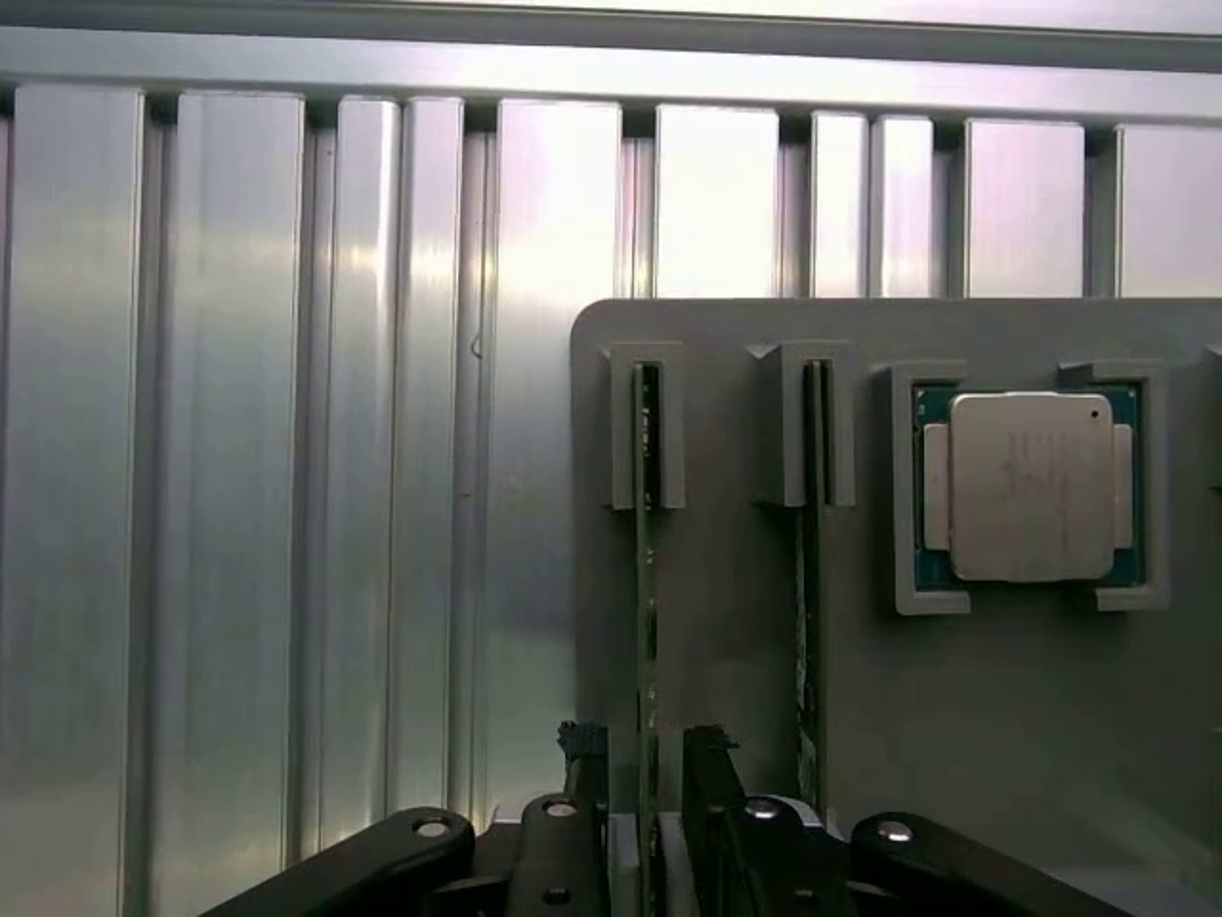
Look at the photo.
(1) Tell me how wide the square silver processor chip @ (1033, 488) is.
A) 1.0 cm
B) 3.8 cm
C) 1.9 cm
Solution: B) 3.8 cm
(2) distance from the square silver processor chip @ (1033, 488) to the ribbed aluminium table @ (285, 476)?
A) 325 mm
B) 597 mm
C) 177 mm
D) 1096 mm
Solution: C) 177 mm
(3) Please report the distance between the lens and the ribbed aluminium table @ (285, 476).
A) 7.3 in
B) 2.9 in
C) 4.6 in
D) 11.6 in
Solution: A) 7.3 in
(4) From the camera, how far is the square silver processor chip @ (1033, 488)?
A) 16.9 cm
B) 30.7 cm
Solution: A) 16.9 cm
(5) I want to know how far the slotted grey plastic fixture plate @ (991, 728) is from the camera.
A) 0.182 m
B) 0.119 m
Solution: A) 0.182 m
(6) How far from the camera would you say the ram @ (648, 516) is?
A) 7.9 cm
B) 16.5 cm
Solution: B) 16.5 cm
